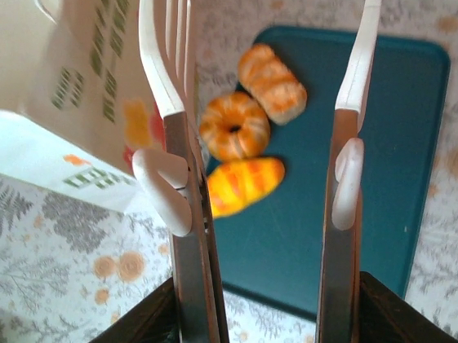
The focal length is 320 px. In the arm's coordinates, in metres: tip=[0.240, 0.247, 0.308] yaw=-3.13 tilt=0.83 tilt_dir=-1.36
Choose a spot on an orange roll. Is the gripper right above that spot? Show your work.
Orange roll: at (242, 184)
Going straight down, the gripper lands at: (321, 292)
Error right in the image ≈ -0.082 m
Error up in the image ≈ 0.122 m
Image right, in the arm's axes = (cos(yaw), sin(yaw)) = (cos(-3.13), sin(-3.13)) = (-1.000, -0.012)
Image up, in the arm's axes = (-sin(yaw), cos(yaw)) = (0.012, -1.000)
Move = error right · image right + error up · image up = -0.082 · (-1.000, -0.012) + 0.122 · (0.012, -1.000) = (0.083, -0.121) m
Target = tip + move = (0.240, 0.247) + (0.083, -0.121) = (0.323, 0.126) m
Length of the move = √(0.083² + (-0.121)²) = 0.147 m
Lined up (within 0.02 m)? 0.147 ≥ 0.02, so no
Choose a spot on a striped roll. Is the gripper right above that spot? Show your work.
Striped roll: at (272, 82)
Going straight down, the gripper lands at: (321, 292)
Error right in the image ≈ -0.041 m
Error up in the image ≈ 0.248 m
Image right, in the arm's axes = (cos(yaw), sin(yaw)) = (cos(-3.13), sin(-3.13)) = (-1.000, -0.012)
Image up, in the arm's axes = (-sin(yaw), cos(yaw)) = (0.012, -1.000)
Move = error right · image right + error up · image up = -0.041 · (-1.000, -0.012) + 0.248 · (0.012, -1.000) = (0.044, -0.248) m
Target = tip + move = (0.240, 0.247) + (0.044, -0.248) = (0.284, -0.001) m
Length of the move = √(0.044² + (-0.248)²) = 0.252 m
Lined up (within 0.02 m)? 0.252 ≥ 0.02, so no
